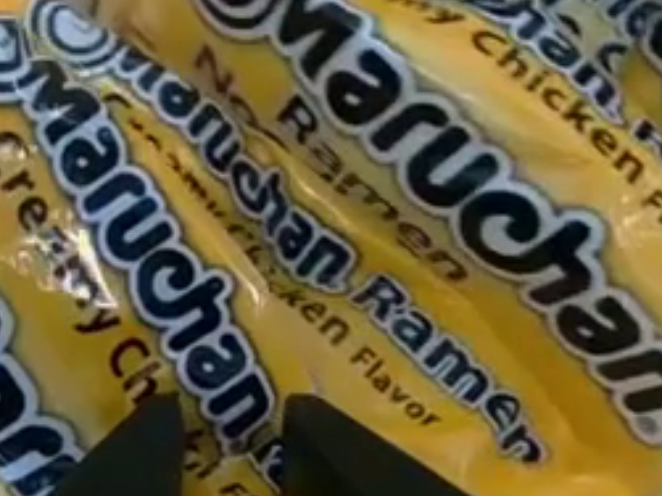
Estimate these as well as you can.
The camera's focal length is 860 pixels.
Pixel x=48, y=397 sits 9.8 cm from the camera.
The yellow crinkly plastic Maruchan packets at pixel x=357, y=259 has a depth from the camera of 11.5 cm.
Measured from the camera, pixel x=143, y=172 is 10.0 cm away.
Along the camera's viewing axis, pixel x=528, y=106 is 10.6 cm out.
From the look of it, pixel x=90, y=478 is 7.4 cm from the camera.
